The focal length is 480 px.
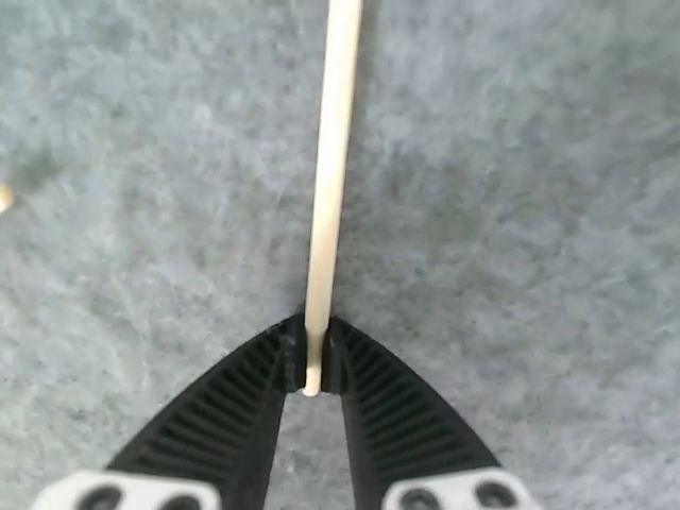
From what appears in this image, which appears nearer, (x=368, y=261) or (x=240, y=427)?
(x=240, y=427)

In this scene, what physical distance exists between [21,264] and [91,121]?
0.134 ft

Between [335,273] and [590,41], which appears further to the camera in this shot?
[335,273]

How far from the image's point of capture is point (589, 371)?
0.126 metres

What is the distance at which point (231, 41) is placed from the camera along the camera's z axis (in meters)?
0.096

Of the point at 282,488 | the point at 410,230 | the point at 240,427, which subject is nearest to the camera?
the point at 240,427

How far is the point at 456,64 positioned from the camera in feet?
0.318

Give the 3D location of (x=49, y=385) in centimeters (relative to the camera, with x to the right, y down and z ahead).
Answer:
(-8.1, 3.5, 12.9)

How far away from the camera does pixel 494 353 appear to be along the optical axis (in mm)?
124

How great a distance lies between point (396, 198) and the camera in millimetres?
108

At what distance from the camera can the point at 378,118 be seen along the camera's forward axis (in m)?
0.101

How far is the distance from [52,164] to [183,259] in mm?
34

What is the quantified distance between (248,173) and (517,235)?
6.3cm

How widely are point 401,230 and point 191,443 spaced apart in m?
0.062

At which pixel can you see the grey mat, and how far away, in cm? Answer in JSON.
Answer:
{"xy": [532, 160], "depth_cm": 10.5}

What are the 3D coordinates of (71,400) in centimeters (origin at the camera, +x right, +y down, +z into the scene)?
(-7.6, 3.9, 13.1)

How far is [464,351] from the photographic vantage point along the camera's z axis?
0.406 ft

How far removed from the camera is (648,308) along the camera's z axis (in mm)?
119
